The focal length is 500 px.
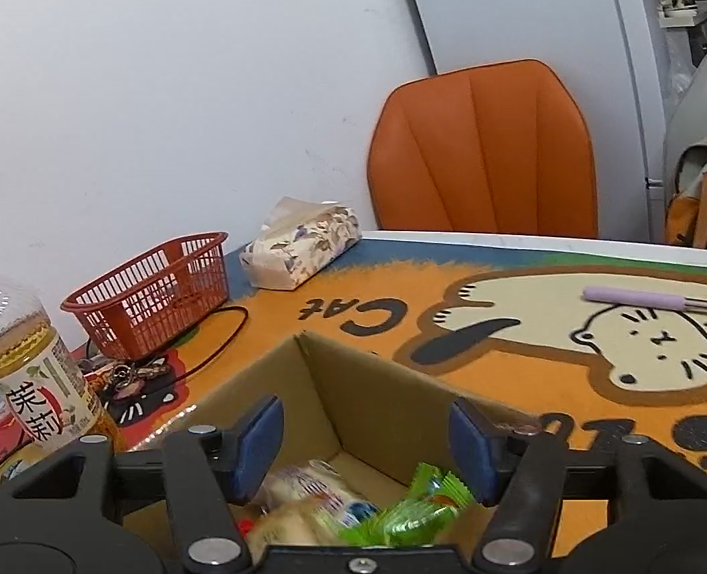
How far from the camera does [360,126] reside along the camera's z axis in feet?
3.399

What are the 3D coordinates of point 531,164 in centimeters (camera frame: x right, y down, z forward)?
(36.6, -25.3, 96.5)

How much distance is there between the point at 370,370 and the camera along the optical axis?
0.244 meters

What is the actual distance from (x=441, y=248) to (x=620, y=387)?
1.028 feet

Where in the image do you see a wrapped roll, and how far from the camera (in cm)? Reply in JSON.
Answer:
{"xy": [308, 489], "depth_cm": 24.1}

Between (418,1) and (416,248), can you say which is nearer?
(416,248)

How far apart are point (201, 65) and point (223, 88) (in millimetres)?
59

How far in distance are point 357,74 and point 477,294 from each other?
725mm

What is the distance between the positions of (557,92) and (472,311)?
674mm

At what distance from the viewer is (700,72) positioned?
25.42 inches

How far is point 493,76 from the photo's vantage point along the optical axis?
3.233 feet

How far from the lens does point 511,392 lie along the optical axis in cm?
33.8

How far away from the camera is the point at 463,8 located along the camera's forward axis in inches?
39.18

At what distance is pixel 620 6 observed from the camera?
30.62 inches

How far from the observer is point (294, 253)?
0.596 meters

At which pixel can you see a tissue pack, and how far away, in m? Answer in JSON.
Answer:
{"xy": [298, 243], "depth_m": 0.608}

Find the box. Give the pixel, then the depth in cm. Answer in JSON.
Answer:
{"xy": [369, 381], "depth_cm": 24.8}

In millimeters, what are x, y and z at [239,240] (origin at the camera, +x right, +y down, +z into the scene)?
(-203, -82, 876)

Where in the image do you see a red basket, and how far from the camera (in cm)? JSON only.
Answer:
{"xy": [153, 293], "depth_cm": 54.0}

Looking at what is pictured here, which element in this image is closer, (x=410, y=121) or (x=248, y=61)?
(x=248, y=61)

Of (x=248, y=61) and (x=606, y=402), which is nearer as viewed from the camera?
(x=606, y=402)
